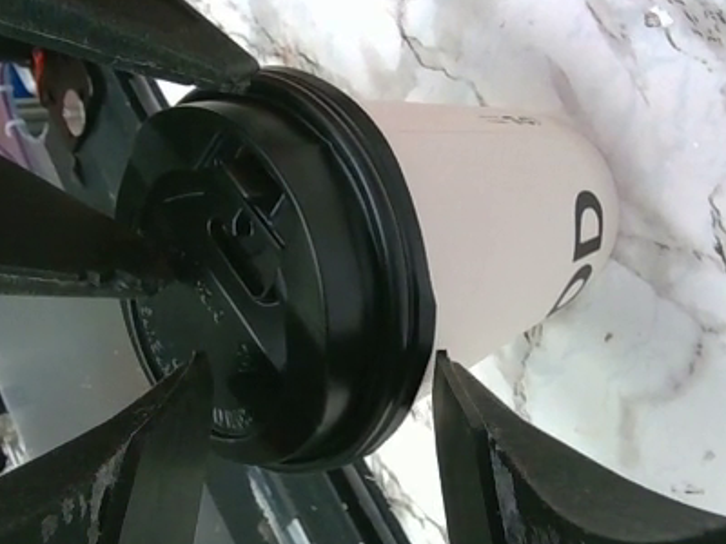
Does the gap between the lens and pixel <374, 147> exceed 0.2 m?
no
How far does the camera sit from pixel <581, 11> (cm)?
approx. 20.9 cm
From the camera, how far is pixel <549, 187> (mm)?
approx. 178 mm
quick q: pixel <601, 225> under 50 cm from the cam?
yes
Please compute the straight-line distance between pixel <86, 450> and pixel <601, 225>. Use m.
approx. 0.154 m
